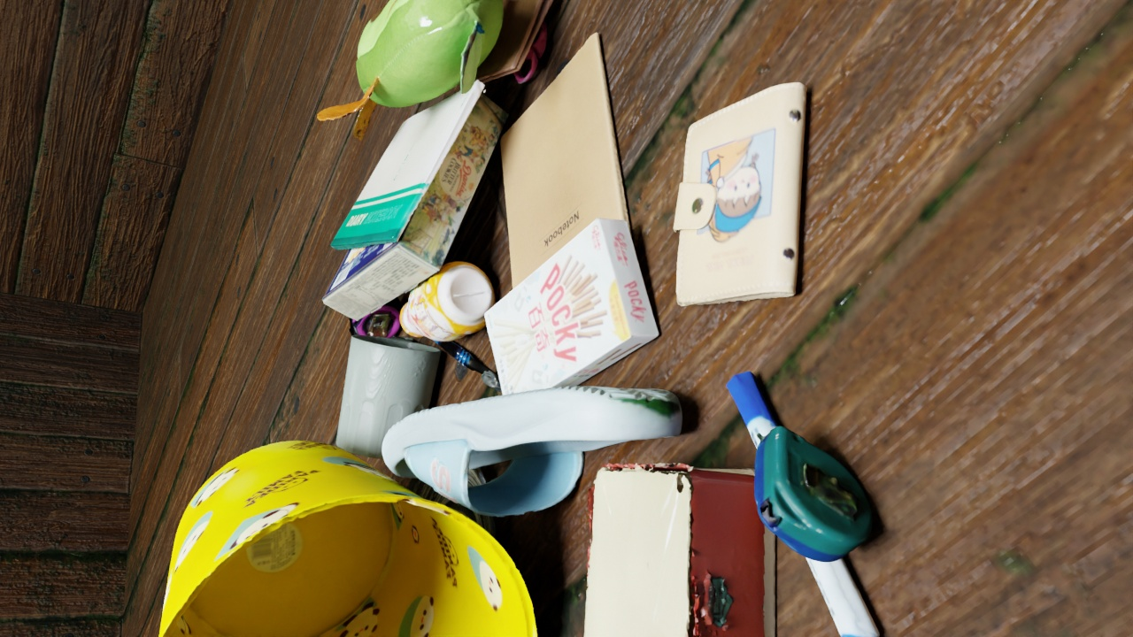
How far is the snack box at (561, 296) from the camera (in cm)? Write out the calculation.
Opposite edges: (487, 332), (646, 286)
True span ≈ 11.6 cm
Span in pixels = √((646 - 487)² + (332 - 286)²) = 166 px
Focal length ≈ 810 px
Distance from the camera = focal length × true span / span in pixels = 810 × 11.6 / 166 = 56.6 cm
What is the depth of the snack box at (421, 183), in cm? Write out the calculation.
Opposite edges: (479, 89), (348, 316)
True span ≈ 24.4 cm
Span in pixels = √((479 - 348)² + (316 - 89)²) = 262 px
Distance from the camera = focal length × true span / span in pixels = 810 × 24.4 / 262 = 75.4 cm
